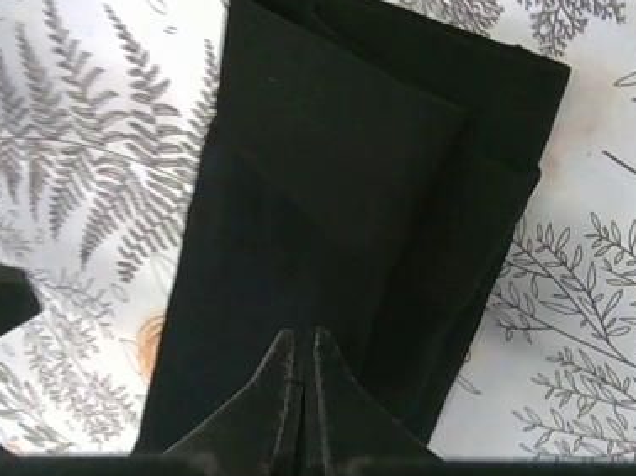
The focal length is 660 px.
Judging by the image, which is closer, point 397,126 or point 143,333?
point 397,126

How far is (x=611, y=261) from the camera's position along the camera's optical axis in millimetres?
164

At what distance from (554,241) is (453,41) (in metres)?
0.06

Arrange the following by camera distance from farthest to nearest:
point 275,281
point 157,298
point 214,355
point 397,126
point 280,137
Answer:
point 157,298, point 214,355, point 275,281, point 280,137, point 397,126

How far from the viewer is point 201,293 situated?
0.21 m

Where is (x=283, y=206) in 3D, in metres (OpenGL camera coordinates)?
(-0.009, 0.008, -0.178)

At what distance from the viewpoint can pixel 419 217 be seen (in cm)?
15.3

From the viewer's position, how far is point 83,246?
0.855 ft

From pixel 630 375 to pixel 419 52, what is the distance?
0.10m

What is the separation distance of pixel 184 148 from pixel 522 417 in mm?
136

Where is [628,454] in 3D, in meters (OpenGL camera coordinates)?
(0.083, -0.058, -0.174)

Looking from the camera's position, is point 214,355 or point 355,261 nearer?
point 355,261

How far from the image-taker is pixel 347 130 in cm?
15.1

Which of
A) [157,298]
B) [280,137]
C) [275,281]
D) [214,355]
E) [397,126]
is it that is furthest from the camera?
[157,298]

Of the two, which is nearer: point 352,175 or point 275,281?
point 352,175

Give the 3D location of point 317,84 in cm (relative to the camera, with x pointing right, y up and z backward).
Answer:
(0.0, 3.5, -15.4)

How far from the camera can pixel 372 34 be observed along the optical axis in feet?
0.53

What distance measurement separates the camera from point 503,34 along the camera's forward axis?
0.16 m

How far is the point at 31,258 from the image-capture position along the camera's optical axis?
0.916 feet

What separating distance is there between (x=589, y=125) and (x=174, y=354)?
154 mm

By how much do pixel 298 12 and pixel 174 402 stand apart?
14.6 cm

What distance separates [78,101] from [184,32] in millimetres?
57

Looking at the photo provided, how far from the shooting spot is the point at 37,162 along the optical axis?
26.1 centimetres
